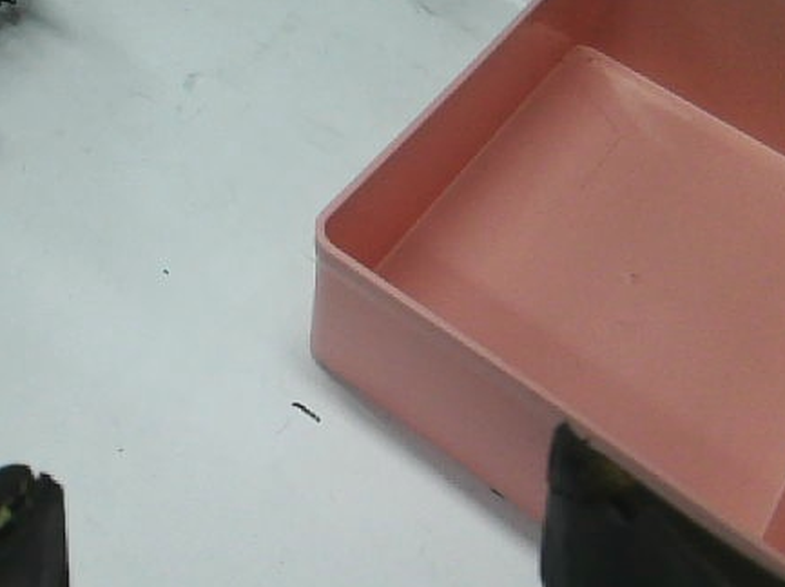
0.7 m forward along the gripper axis — would that still leave it short of the pink bin at pixel 610,238?
1) Yes
2) No
Answer: 2
